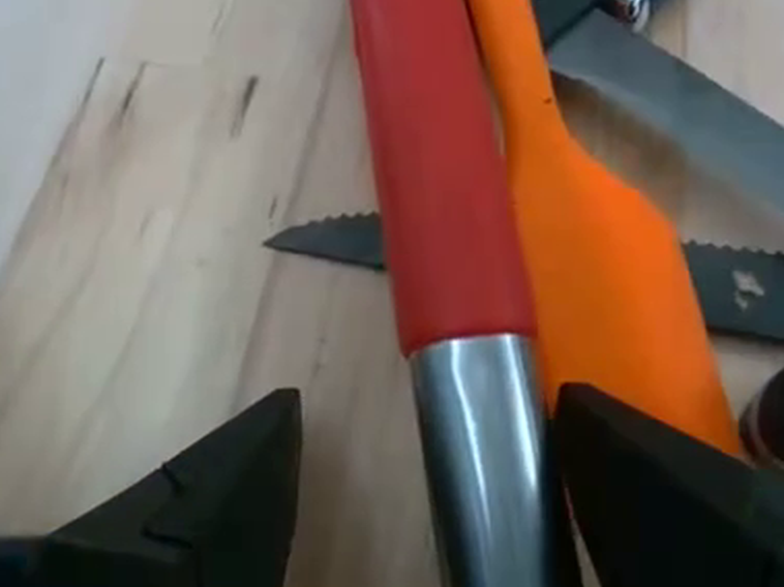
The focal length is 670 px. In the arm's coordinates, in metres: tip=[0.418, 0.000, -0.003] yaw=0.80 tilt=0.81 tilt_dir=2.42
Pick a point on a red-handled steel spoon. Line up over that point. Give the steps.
Red-handled steel spoon: at (435, 193)
Where the gripper would land: (440, 419)
Offset right in the image ≈ 0.000 m
Offset up in the image ≈ 0.029 m
Image right, in the arm's axes = (cos(yaw), sin(yaw)) = (cos(0.80), sin(0.80)) = (0.697, 0.717)
Image up, in the arm's axes = (-sin(yaw), cos(yaw)) = (-0.717, 0.697)
Move = offset right × image right + offset up × image up = 0.000 × (0.697, 0.717) + 0.029 × (-0.717, 0.697) = (-0.021, 0.020) m
New position = tip + move = (0.418, 0.000) + (-0.021, 0.020) = (0.397, 0.020) m
Length of the move = √((-0.021)² + 0.020²) = 0.029 m
Already lined up (within 0.02 m)? 0.029 ≥ 0.02, so no
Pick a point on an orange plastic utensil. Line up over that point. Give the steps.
Orange plastic utensil: at (582, 234)
Where the gripper would land: (440, 419)
Offset right in the image ≈ 0.025 m
Offset up in the image ≈ 0.029 m
Image right, in the arm's axes = (cos(yaw), sin(yaw)) = (cos(0.80), sin(0.80)) = (0.697, 0.717)
Image up, in the arm's axes = (-sin(yaw), cos(yaw)) = (-0.717, 0.697)
Move = offset right × image right + offset up × image up = 0.025 × (0.697, 0.717) + 0.029 × (-0.717, 0.697) = (-0.003, 0.038) m
New position = tip + move = (0.418, 0.000) + (-0.003, 0.038) = (0.415, 0.038) m
Length of the move = √((-0.003)² + 0.038²) = 0.038 m
Already lined up (within 0.02 m)? 0.038 ≥ 0.02, so no
